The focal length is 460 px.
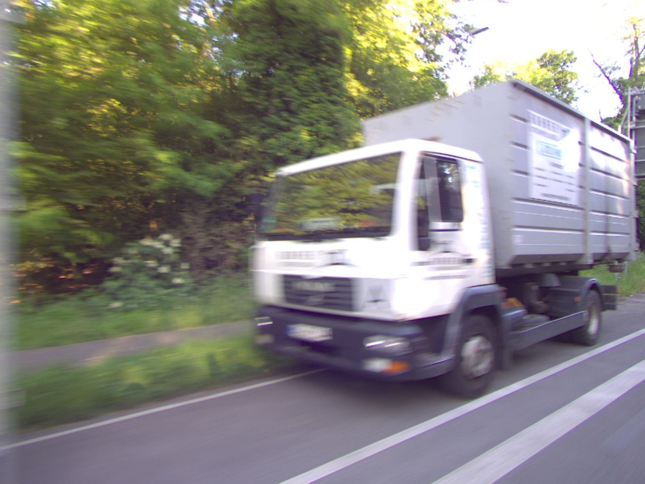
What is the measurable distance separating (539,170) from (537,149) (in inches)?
9.6

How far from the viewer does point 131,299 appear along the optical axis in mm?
8956

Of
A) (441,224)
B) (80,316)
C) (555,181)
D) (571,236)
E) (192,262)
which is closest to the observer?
(441,224)

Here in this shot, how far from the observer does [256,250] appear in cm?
538

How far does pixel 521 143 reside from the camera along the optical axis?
522 cm

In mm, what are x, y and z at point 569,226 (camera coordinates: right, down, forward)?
(3261, -198, 6182)

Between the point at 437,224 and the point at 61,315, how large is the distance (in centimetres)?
714

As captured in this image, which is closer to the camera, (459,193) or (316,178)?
(459,193)

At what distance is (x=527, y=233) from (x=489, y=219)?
1.48 ft

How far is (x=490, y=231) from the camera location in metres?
4.73

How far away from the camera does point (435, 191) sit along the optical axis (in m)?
4.11

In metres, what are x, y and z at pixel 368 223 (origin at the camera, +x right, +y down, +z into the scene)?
(0.41, -0.16, 4.14)

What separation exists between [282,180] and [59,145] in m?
7.22

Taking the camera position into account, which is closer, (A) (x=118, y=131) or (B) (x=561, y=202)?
(B) (x=561, y=202)

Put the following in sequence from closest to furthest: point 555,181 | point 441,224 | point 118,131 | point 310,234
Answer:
point 441,224 → point 310,234 → point 555,181 → point 118,131

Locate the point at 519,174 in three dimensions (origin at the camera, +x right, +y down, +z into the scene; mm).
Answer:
(2184, -726, 5174)

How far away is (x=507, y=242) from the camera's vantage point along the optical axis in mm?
5194

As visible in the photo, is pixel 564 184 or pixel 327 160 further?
pixel 564 184

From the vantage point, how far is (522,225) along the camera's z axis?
526cm

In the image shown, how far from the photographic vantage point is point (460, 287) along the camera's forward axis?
4.33m

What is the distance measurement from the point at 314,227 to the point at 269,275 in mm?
814

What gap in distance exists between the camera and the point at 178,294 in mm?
10543

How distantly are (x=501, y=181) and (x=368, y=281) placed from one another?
2.24 m
